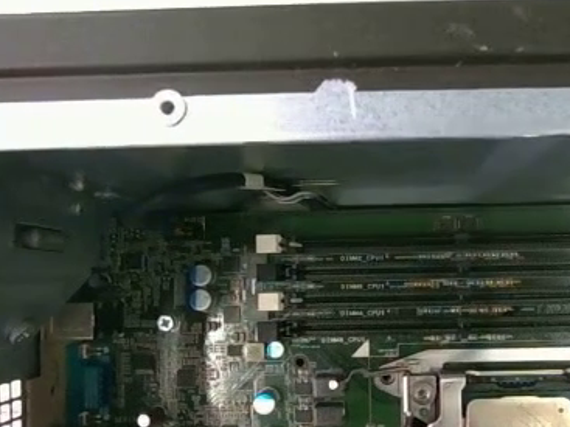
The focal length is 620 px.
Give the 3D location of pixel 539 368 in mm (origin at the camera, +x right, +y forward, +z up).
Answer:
(92, 212, -56)

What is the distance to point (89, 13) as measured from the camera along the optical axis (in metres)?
0.09

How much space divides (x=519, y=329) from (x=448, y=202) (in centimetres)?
5.4

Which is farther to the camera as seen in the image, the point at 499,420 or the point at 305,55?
the point at 499,420

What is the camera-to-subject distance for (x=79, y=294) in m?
0.22

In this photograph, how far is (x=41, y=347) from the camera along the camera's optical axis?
209mm

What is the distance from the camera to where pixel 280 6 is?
85 mm

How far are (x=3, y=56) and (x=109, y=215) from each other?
0.11 metres

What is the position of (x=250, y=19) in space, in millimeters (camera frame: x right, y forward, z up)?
(-4, 85, 26)

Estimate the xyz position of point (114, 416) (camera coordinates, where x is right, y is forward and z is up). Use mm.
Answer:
(-63, 233, -76)

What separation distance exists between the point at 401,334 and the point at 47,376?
123 mm

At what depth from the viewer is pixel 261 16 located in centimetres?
8.5

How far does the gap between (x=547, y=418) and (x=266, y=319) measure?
0.352 ft

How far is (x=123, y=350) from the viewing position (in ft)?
0.77

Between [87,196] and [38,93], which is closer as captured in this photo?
[38,93]

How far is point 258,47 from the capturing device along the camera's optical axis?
85 mm

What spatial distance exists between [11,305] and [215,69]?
10.5cm

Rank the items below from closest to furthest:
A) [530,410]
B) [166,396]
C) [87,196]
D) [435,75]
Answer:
1. [435,75]
2. [87,196]
3. [530,410]
4. [166,396]

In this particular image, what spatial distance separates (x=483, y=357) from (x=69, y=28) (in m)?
0.18

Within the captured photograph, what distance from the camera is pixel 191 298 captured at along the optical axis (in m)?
0.23

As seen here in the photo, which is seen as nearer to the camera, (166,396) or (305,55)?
(305,55)

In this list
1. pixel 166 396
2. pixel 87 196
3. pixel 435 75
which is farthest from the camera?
pixel 166 396

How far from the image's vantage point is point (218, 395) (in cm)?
22.9
